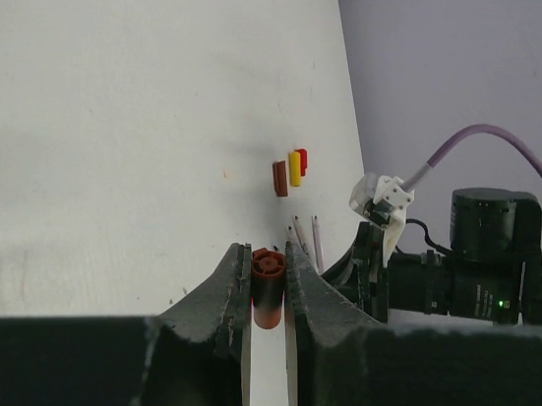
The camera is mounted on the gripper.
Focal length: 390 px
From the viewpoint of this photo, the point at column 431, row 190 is 27 inches away.
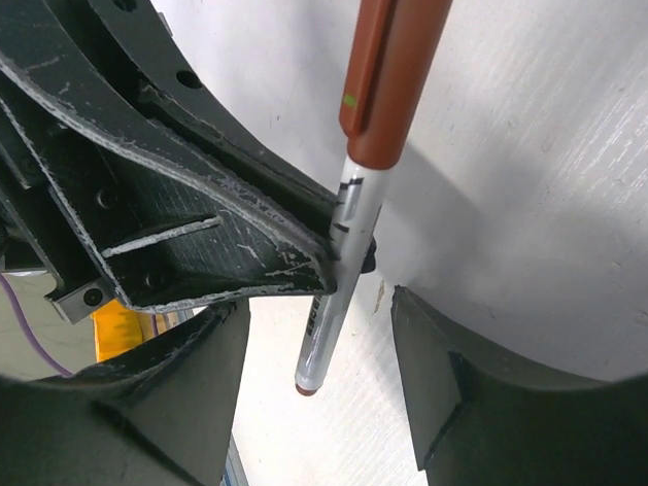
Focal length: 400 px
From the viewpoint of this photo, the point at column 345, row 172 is 3 inches away.
